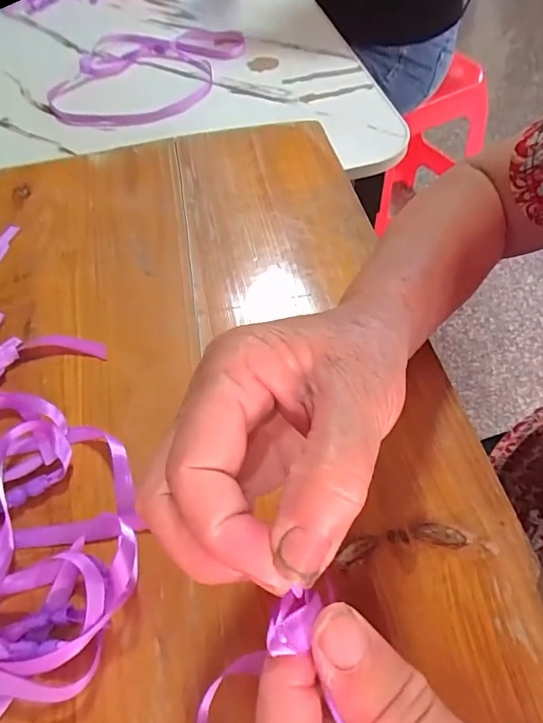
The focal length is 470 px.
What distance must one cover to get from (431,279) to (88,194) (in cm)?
31.1

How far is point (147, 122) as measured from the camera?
0.568m

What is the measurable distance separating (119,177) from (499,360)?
1035 millimetres

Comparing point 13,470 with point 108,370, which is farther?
point 108,370

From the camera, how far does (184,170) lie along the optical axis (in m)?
0.413

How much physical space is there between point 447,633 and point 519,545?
5.9 centimetres

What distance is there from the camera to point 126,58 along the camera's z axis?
25.84 inches

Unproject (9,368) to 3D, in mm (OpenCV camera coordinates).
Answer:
(-173, 5, 310)

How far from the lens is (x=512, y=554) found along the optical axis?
0.767ft

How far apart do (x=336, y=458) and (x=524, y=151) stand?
0.242m

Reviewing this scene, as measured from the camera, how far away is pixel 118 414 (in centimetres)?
28.4

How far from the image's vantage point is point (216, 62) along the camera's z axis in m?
0.617

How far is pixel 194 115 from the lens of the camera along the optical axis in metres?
0.577

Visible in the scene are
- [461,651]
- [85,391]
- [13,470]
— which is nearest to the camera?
[461,651]

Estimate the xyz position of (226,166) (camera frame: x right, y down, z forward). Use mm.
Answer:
(-40, -172, 416)

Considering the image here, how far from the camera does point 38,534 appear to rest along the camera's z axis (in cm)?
24.8

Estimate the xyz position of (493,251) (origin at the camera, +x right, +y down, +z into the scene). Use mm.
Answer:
(140, -70, 297)

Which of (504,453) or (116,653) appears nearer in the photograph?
(116,653)

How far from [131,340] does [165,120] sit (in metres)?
0.379

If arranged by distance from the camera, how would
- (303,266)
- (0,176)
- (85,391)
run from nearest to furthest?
(85,391) < (303,266) < (0,176)

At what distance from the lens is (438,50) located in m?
0.912

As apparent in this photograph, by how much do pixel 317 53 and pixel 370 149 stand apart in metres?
0.223

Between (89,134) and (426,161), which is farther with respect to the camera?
(426,161)
